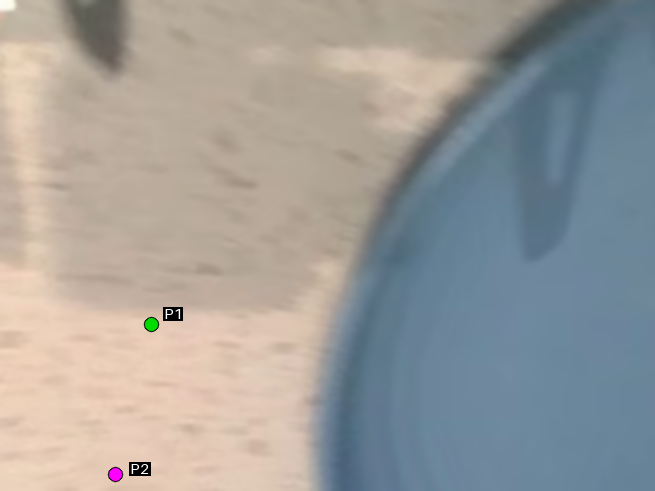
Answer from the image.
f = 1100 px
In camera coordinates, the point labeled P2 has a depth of 253mm.
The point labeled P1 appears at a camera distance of 235mm.
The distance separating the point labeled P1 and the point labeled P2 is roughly 41mm.
